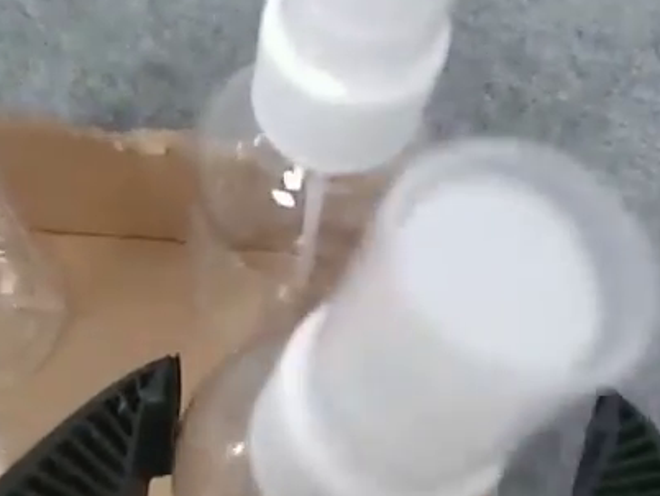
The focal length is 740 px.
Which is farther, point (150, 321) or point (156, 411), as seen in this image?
point (150, 321)

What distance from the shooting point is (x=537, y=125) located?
0.278 meters

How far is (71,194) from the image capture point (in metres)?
0.218

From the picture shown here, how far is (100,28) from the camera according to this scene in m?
0.276

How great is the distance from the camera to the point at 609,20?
305 millimetres

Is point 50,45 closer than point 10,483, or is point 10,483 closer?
point 10,483

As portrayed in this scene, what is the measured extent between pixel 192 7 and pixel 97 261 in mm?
115

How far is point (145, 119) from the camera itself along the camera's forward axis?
26.0 cm

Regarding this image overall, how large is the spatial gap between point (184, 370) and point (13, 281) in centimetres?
5.7

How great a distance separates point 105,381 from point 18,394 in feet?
0.081

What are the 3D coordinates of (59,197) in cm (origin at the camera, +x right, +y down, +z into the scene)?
(-8.2, -1.5, 21.9)

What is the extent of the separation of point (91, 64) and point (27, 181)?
0.236 ft

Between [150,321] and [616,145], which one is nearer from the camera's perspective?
[150,321]

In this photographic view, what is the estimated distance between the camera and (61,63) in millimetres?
266

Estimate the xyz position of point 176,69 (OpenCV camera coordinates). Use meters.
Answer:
(-0.057, -0.066, 0.272)

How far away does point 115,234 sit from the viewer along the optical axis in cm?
23.3

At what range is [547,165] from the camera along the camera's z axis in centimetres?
27.0

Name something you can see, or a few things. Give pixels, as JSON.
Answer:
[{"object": "capped bottle", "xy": [419, 349]}]
